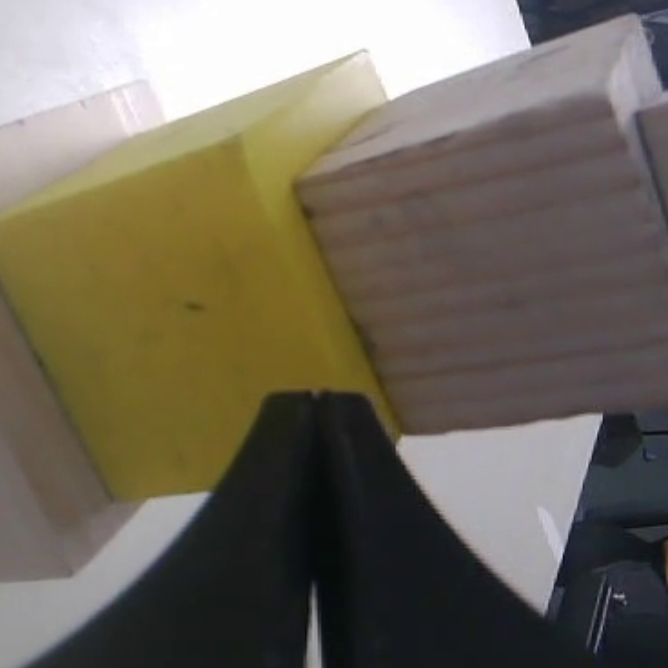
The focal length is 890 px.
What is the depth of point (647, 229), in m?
0.119
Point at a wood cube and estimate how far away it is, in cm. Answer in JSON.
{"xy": [489, 224], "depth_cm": 12.5}
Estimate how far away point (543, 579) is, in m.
0.560
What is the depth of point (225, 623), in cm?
6.7
